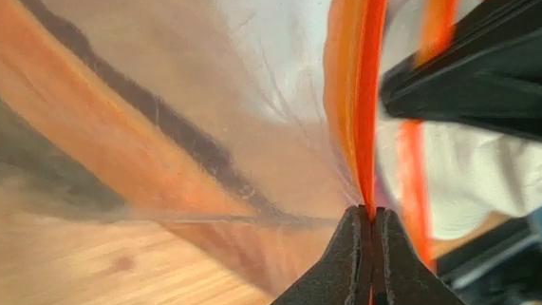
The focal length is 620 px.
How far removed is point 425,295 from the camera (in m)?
0.090

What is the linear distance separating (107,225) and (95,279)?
0.122 feet

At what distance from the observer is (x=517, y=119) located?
0.230 metres

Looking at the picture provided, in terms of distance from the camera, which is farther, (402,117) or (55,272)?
(55,272)

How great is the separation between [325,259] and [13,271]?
0.351m

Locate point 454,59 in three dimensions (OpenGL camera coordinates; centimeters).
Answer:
(6.5, 3.3, -21.1)

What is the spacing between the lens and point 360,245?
11.6 centimetres

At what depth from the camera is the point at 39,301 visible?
0.424 m

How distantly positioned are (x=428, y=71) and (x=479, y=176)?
35.1 centimetres

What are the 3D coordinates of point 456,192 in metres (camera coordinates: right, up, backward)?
(0.172, -0.037, -0.554)

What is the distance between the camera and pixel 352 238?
0.120 meters

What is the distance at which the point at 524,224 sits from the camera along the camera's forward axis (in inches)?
29.25

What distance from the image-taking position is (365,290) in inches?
3.73

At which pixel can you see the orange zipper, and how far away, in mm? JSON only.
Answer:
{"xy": [370, 40], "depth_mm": 94}

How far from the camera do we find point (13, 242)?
1.348 feet

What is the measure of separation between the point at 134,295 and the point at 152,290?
13mm

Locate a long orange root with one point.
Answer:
(31, 68)
